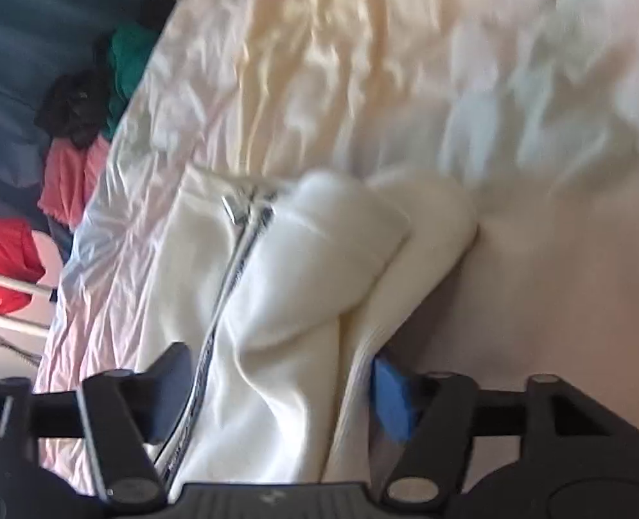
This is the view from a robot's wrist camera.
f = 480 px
depth reading for the surface at x=12, y=37:
124.6 cm
farther-by the surface at x=129, y=36 vs the surface at x=397, y=119:
81.4 cm
the surface at x=30, y=161-the surface at x=126, y=207 closer to camera:
The surface at x=126, y=207
deeper object, the surface at x=458, y=428 vs the surface at x=625, y=408:
The surface at x=625, y=408
true distance the surface at x=397, y=119 to the surface at x=458, y=428:
20.2 cm
